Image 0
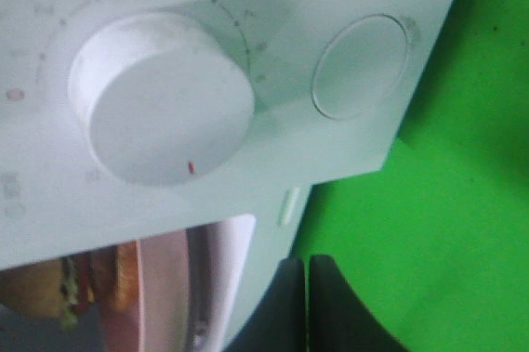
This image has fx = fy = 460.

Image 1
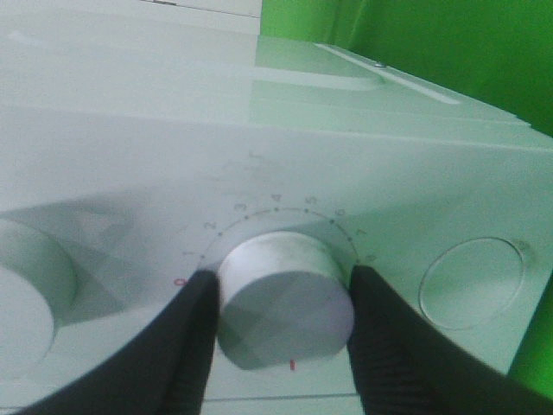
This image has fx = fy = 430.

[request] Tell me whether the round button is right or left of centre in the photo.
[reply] right
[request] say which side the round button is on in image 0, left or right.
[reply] left
